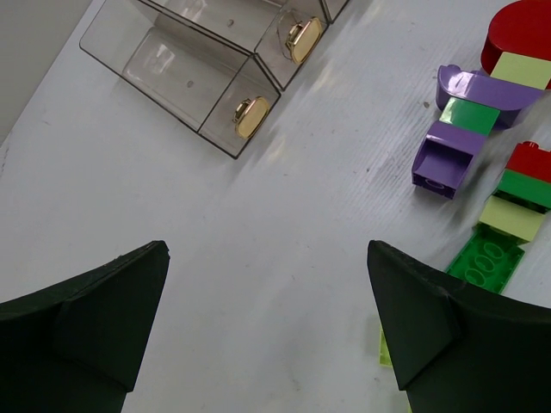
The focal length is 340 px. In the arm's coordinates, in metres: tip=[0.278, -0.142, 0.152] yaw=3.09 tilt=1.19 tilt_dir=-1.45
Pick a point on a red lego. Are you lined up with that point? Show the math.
Red lego: pixel (530, 161)
Where the gripper would land if it went straight down: (339, 271)
Error right in the image ≈ 0.134 m
Error up in the image ≈ 0.061 m
Image right, in the arm's axes = (cos(yaw), sin(yaw)) = (cos(3.09), sin(3.09)) = (-0.999, 0.052)
Image up, in the arm's axes = (-sin(yaw), cos(yaw)) = (-0.052, -0.999)
Move = error right · image right + error up · image up = 0.134 · (-0.999, 0.052) + 0.061 · (-0.052, -0.999) = (-0.137, -0.054) m
New position = tip + move = (0.278, -0.142) + (-0.137, -0.054) = (0.141, -0.196) m
Distance to move = √((-0.137)² + (-0.054)²) = 0.147 m
Lined up (within 0.02 m)? 0.147 ≥ 0.02, so no
